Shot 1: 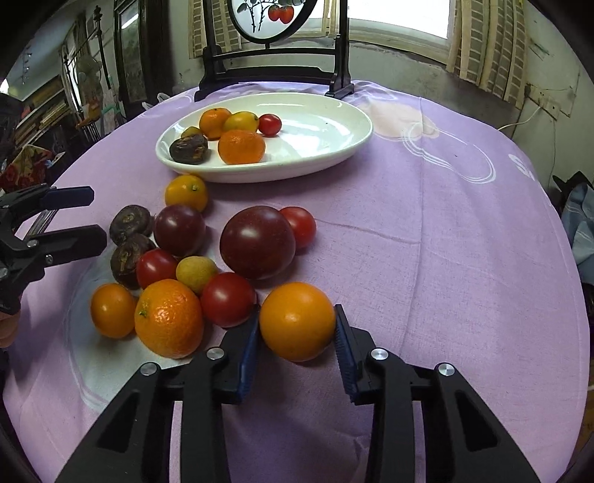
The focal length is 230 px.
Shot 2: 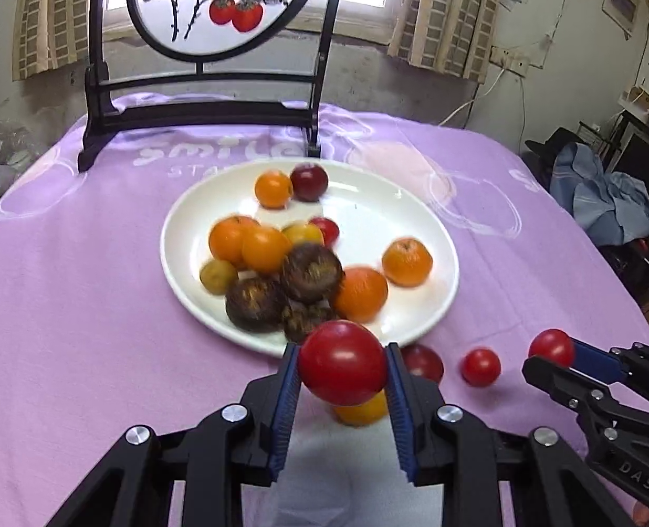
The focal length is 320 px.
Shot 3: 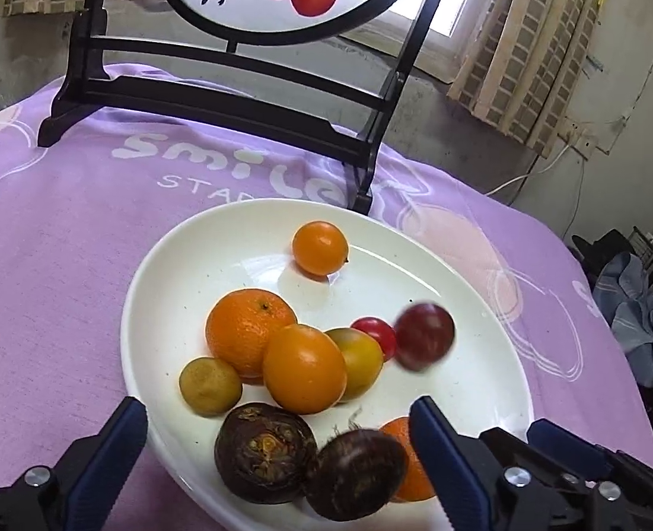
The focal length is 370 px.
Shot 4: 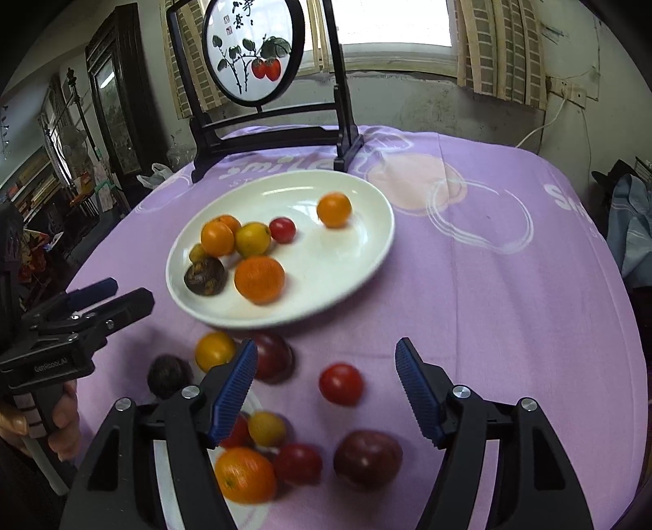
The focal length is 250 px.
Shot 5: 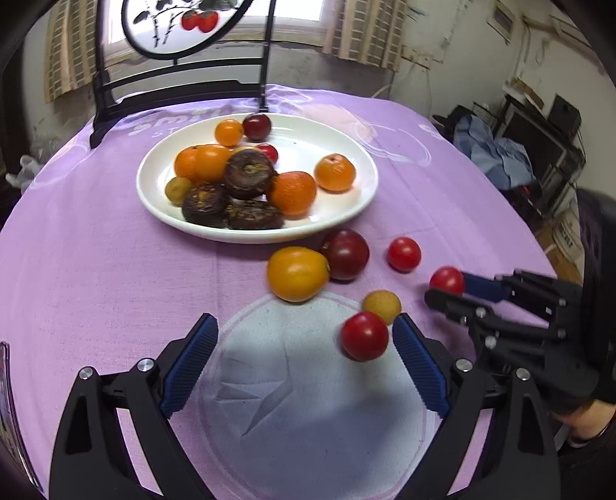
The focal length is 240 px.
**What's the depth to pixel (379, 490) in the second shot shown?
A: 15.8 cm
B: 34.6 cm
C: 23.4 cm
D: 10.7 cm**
A

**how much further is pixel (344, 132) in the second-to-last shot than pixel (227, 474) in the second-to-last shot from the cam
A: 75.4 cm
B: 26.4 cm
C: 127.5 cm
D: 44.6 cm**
B

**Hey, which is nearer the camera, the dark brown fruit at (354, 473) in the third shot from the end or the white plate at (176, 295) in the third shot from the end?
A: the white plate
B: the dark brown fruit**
B

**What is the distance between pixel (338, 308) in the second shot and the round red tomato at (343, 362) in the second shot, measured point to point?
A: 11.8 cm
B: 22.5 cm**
A

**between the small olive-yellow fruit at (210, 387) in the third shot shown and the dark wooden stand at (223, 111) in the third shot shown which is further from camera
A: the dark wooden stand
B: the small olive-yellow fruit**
A

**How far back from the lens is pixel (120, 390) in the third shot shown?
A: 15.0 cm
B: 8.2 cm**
A

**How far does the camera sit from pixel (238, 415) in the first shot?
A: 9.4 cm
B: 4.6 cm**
A

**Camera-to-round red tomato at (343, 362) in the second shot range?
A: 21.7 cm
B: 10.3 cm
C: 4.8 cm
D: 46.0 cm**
B

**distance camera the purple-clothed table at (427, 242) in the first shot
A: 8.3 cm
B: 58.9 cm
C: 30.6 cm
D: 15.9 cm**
D

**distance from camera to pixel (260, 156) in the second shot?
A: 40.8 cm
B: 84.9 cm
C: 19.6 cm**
A

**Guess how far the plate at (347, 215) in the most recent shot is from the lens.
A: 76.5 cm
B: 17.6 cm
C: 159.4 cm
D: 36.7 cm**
B

